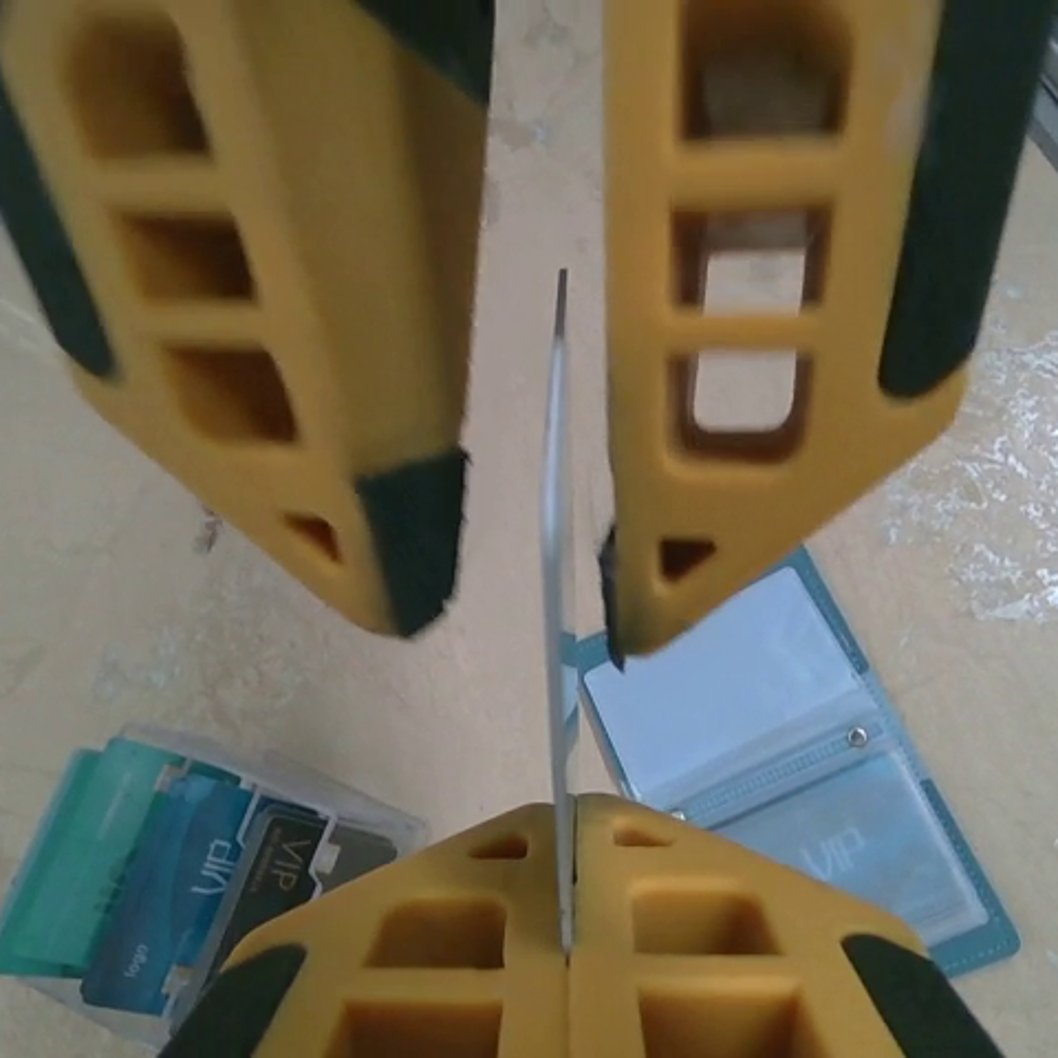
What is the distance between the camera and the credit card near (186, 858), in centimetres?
Around 33.1 centimetres.

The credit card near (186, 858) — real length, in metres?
I'd guess 0.090 metres.

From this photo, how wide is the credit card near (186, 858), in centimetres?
The credit card near (186, 858): about 3.5 centimetres.

